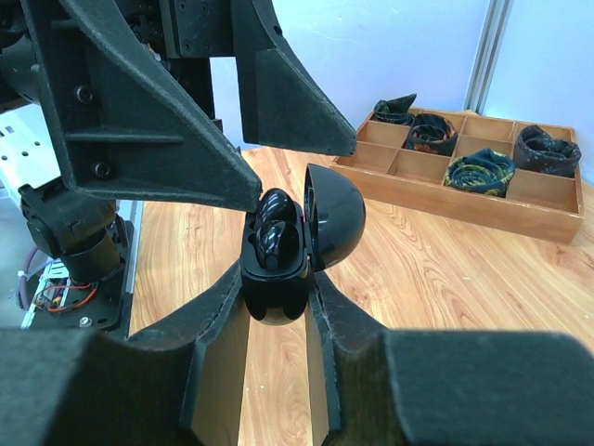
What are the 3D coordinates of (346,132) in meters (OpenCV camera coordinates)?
(0.027, -0.046, 0.189)

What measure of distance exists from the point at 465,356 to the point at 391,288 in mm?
427

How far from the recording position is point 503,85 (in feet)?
2.447

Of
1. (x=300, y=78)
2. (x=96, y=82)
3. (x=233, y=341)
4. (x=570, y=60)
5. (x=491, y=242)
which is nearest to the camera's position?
(x=233, y=341)

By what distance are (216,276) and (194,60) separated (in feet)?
1.065

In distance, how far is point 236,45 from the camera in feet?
0.671

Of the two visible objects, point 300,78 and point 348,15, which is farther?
point 348,15

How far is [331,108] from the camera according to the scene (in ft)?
0.623

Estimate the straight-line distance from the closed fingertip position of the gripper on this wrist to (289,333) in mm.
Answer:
276

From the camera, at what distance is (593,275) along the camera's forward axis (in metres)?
0.434

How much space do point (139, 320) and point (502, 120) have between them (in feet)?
2.226

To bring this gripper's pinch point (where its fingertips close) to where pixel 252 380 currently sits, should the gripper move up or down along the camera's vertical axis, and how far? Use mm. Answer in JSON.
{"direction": "down", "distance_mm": 142}

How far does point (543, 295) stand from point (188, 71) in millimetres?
446

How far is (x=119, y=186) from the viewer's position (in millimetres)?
148

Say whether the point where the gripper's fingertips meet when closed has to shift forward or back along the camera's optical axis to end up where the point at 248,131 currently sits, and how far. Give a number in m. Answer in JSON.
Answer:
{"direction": "forward", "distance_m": 0.073}

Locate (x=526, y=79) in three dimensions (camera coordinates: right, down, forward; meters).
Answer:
(0.447, -0.272, 0.687)

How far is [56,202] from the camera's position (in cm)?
38.0

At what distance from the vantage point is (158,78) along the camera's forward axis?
12.5 centimetres

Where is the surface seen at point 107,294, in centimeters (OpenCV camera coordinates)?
(-23.6, 9.2, 45.2)

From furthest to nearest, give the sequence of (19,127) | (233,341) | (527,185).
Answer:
1. (527,185)
2. (19,127)
3. (233,341)

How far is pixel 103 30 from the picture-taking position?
0.391ft

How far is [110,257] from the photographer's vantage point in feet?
1.508

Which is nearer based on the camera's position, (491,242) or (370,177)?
(491,242)

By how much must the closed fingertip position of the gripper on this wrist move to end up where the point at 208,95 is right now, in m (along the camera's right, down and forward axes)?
(-0.045, -0.095, 0.067)

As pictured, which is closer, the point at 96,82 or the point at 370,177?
the point at 96,82

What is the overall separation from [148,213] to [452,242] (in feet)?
1.535

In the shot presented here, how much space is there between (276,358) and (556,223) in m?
0.395
